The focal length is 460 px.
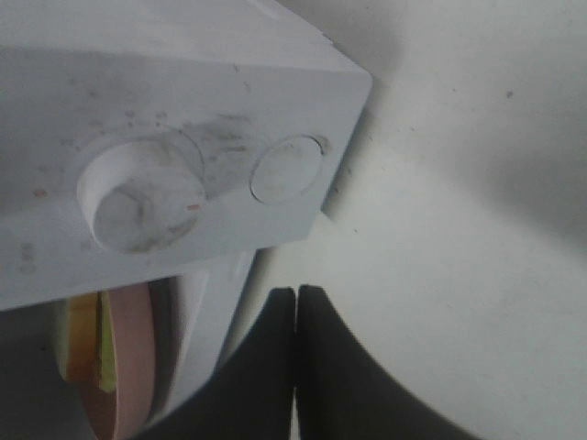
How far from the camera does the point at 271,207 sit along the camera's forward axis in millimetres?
201

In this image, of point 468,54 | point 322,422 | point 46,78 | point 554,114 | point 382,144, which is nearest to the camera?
point 322,422

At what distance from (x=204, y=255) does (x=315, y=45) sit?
100 mm

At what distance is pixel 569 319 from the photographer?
0.151 meters

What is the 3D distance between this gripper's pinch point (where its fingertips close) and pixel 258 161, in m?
0.077

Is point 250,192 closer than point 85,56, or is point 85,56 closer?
point 85,56

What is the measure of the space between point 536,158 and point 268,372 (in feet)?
0.403

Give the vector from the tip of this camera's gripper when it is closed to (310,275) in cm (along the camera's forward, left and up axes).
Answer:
(14.2, -1.0, -1.0)

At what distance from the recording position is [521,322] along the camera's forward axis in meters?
0.164

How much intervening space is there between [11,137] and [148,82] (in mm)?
39

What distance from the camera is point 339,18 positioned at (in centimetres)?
22.4

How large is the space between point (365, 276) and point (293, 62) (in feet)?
0.367

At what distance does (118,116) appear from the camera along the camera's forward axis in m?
0.137

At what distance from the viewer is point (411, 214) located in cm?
19.9

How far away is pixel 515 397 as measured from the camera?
169mm

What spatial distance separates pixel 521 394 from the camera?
0.548 feet

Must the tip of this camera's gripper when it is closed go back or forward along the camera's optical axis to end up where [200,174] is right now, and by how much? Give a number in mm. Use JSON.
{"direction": "forward", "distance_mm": 47}

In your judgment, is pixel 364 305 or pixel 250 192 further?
pixel 364 305

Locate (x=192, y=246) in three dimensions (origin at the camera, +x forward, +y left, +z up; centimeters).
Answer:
(19.0, 4.2, -1.8)

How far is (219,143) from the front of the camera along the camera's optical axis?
16.3 centimetres

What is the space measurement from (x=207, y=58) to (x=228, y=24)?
4.2 cm

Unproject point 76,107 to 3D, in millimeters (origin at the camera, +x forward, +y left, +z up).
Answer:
(129, 61, 27)

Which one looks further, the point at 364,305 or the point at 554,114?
the point at 364,305

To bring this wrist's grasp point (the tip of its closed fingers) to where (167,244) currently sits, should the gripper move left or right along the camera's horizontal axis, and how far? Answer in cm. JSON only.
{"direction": "left", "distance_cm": 4.4}

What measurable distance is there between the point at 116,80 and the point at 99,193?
0.033 metres

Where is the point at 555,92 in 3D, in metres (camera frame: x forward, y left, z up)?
(0.148, -0.083, 0.035)

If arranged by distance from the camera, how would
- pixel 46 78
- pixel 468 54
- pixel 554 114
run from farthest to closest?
1. pixel 468 54
2. pixel 554 114
3. pixel 46 78
